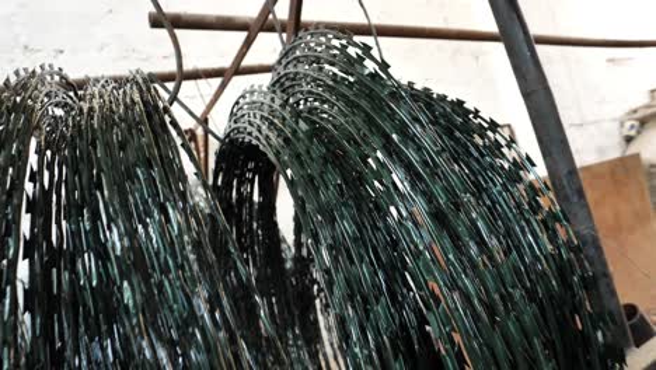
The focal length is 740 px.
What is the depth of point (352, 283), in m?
1.069
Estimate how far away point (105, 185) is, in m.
1.080
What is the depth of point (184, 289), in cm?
104.6
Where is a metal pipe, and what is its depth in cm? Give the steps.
Position in the image: (185, 74)
Opposite edges: (72, 80), (271, 69)
Apparent size = √((271 - 72)² + (80 - 69)²) = 199 px
True size ≈ 50.0 cm
Depth = focal length × true size / apparent size = 740 × 50.0 / 199 = 185.9 cm
